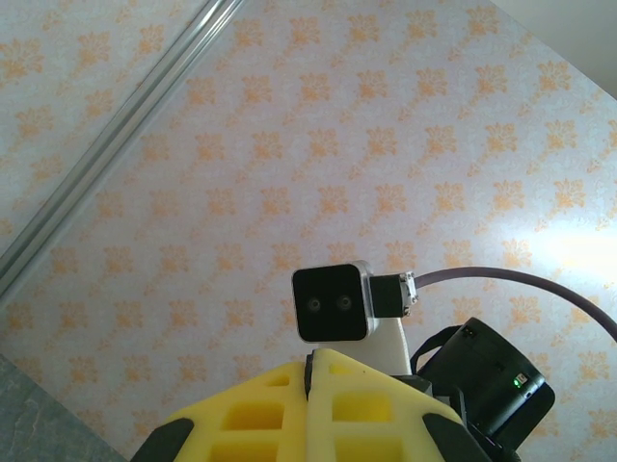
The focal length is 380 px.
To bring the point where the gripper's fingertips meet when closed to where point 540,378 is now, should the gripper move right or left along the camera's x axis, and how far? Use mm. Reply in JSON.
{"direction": "right", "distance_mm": 145}

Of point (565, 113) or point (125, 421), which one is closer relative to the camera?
point (565, 113)

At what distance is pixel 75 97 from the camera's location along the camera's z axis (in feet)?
1.669

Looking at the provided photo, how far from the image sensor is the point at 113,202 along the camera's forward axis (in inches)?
24.97

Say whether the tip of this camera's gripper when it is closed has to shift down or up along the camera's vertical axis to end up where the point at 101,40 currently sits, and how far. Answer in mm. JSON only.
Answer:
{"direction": "up", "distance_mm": 279}

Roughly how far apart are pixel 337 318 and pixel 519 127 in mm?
561

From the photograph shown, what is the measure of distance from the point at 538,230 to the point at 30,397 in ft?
2.726

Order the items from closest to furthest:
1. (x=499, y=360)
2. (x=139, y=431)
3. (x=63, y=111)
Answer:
1. (x=499, y=360)
2. (x=63, y=111)
3. (x=139, y=431)

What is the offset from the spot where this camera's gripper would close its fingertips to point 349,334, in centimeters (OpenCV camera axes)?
(2.2, 1.8, 10.2)

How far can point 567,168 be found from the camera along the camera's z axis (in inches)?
23.65

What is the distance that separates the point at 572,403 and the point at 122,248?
30.91 inches

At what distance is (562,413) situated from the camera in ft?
2.015

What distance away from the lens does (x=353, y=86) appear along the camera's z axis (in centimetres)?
61.8

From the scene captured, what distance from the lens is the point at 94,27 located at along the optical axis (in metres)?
0.457

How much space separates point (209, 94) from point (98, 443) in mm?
580

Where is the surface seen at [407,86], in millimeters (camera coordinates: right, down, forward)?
(168, -237, 613)

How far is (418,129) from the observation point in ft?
2.013

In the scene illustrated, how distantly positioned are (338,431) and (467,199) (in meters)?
0.617

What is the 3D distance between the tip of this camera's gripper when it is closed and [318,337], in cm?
11.1

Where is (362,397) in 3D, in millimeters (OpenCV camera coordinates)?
(11, 31, 71)

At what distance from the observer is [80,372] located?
641 mm

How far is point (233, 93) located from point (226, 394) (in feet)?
2.033

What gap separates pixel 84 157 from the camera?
602 mm

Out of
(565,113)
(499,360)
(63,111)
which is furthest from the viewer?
(565,113)

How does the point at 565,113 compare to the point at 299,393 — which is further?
the point at 565,113

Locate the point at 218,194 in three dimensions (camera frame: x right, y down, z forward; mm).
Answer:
(-142, -62, 630)

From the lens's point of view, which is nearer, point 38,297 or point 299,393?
point 299,393
